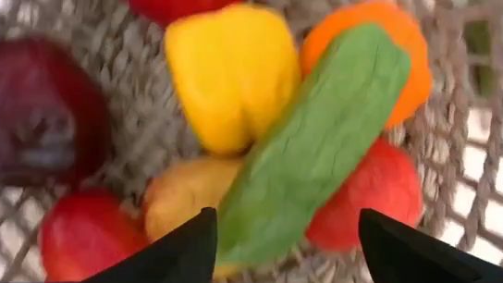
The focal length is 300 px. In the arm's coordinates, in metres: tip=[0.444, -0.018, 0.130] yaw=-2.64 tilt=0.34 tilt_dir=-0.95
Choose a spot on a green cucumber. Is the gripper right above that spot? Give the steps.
Green cucumber: pixel (301, 161)
Spot straight below the gripper: (289, 207)
Gap right in the image ≈ 0.004 m
Gap up in the image ≈ 0.020 m
Image right, in the arm's axes = (cos(yaw), sin(yaw)) = (cos(-2.64), sin(-2.64)) = (-0.877, -0.481)
Image up, in the arm's axes = (-sin(yaw), cos(yaw)) = (0.481, -0.877)
Move = gap right · image right + gap up · image up = 0.004 · (-0.877, -0.481) + 0.020 · (0.481, -0.877) = (0.006, -0.019) m
Target = tip + move = (0.444, -0.018) + (0.006, -0.019) = (0.450, -0.037) m
Distance to move = √(0.006² + (-0.019)²) = 0.01992 m
Lined up (within 0.02 m)? 0.01992 < 0.02, so yes
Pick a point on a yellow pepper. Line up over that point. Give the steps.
Yellow pepper: pixel (232, 55)
Spot straight below the gripper: (289, 207)
Gap right in the image ≈ -0.029 m
Gap up in the image ≈ 0.074 m
Image right, in the arm's axes = (cos(yaw), sin(yaw)) = (cos(-2.64), sin(-2.64)) = (-0.877, -0.481)
Image up, in the arm's axes = (-sin(yaw), cos(yaw)) = (0.481, -0.877)
Move = gap right · image right + gap up · image up = -0.029 · (-0.877, -0.481) + 0.074 · (0.481, -0.877) = (0.061, -0.051) m
Target = tip + move = (0.444, -0.018) + (0.061, -0.051) = (0.505, -0.069) m
Distance to move = √(0.061² + (-0.051)²) = 0.080 m
Already lined up (within 0.02 m)? 0.080 ≥ 0.02, so no
